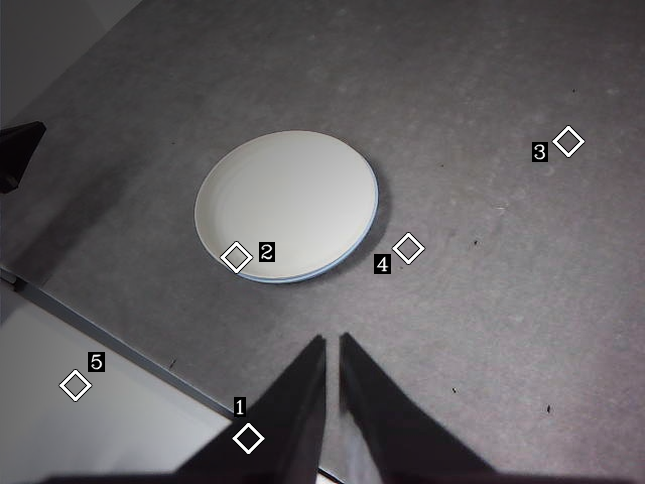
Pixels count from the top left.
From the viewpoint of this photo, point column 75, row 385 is 472 millimeters away.
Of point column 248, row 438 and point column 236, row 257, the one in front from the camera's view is point column 248, row 438.
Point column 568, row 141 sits 500 millimeters from the camera.
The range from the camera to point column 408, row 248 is 471 millimeters.
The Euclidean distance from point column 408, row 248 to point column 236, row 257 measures 185 millimeters.
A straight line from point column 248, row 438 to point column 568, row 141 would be 525 millimeters long.
